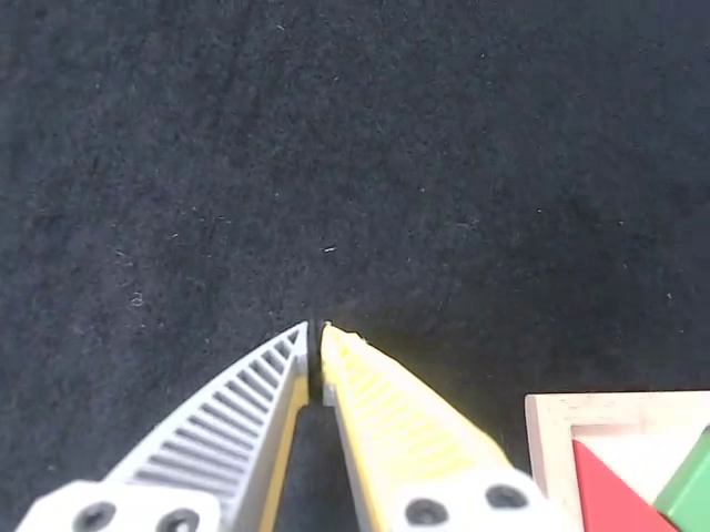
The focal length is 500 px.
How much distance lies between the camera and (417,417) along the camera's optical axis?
98 millimetres

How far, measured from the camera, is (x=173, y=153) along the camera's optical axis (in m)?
0.184

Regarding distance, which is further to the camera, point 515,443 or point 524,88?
point 524,88

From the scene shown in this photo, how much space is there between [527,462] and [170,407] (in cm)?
11.4

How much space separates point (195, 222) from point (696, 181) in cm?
19.1

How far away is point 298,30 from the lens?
0.667 feet

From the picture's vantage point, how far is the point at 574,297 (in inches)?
7.08

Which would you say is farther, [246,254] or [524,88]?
[524,88]

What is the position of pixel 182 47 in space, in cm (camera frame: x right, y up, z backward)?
(-6.2, 8.3, -19.7)

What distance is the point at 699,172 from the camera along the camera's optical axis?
19.8 cm

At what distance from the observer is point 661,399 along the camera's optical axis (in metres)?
0.165

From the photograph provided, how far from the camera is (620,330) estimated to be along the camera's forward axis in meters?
0.177

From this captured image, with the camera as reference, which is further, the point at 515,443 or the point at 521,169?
the point at 521,169

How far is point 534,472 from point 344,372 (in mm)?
82

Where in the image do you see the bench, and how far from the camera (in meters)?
(444, 166), 0.190 meters

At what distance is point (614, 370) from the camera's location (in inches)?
6.82

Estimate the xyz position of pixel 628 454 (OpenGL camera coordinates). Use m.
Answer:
(0.091, -0.062, -0.161)

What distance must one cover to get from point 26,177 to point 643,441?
225mm
